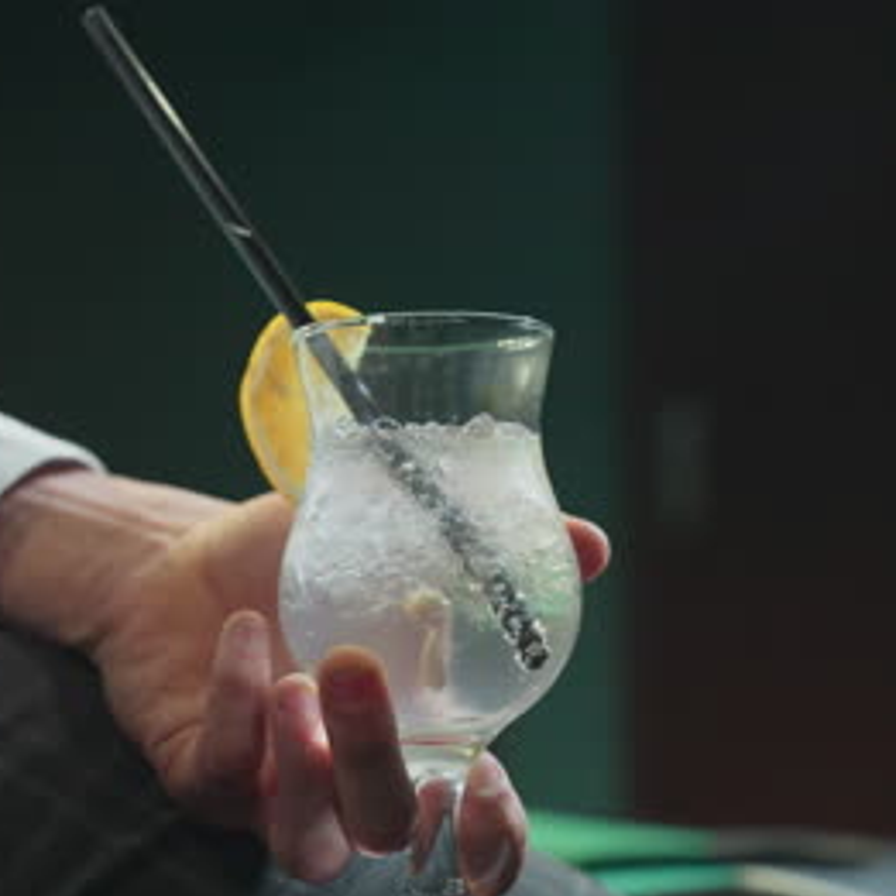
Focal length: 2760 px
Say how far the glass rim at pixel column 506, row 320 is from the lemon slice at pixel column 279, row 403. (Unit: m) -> roughly 0.106 m
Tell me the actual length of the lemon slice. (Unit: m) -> roughly 0.056 m
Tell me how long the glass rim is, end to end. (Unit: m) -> roughly 0.070 m
